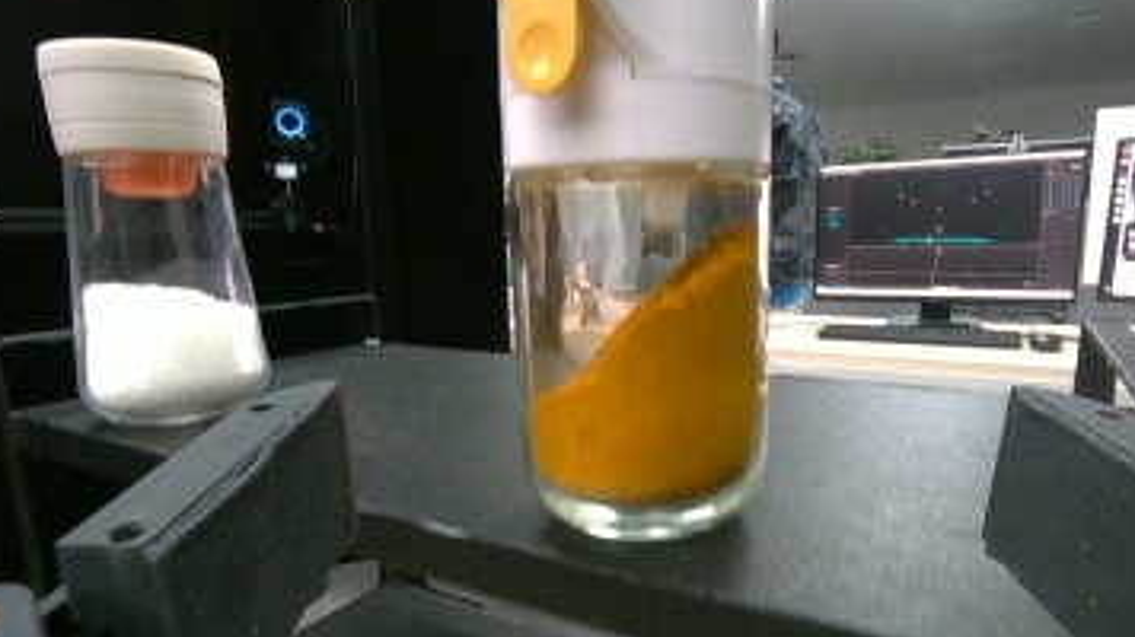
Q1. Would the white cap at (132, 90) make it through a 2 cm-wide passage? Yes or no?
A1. no

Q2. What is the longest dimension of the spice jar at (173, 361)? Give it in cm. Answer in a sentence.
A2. It's about 13.0 cm long.

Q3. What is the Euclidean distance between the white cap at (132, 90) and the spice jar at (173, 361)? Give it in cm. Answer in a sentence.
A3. I get 9.2 cm.

